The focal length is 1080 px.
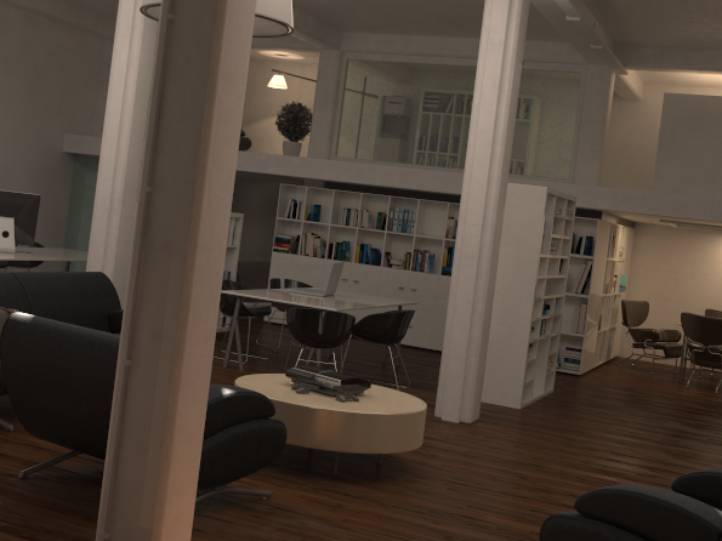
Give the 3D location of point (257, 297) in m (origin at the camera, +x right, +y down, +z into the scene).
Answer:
(-1.26, 0.33, 13.16)

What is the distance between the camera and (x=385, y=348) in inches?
694

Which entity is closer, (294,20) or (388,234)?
(294,20)

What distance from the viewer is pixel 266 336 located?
676 inches

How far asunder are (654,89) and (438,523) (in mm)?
15283

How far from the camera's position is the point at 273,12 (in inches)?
357

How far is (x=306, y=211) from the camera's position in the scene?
18.9m

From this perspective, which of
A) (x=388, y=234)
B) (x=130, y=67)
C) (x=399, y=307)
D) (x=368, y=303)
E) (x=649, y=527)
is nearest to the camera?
(x=649, y=527)

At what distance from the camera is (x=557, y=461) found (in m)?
10.4

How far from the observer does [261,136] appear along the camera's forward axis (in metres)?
24.1

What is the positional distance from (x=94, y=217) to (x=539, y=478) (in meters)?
6.77

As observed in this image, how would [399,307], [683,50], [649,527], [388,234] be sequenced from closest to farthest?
[649,527] → [399,307] → [683,50] → [388,234]

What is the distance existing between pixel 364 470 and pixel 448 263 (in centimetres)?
927

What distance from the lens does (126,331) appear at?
586 centimetres

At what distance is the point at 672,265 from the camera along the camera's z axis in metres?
20.9

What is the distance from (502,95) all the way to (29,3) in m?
10.2

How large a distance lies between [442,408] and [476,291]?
4.34 feet

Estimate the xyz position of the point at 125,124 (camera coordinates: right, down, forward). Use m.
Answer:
(-2.96, -1.83, 13.30)

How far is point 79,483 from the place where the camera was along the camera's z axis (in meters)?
7.41

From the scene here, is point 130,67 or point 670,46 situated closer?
point 130,67

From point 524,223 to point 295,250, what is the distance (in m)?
6.57

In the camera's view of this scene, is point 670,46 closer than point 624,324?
Yes

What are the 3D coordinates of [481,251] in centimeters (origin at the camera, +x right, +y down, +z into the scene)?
(129, -21, 1168)
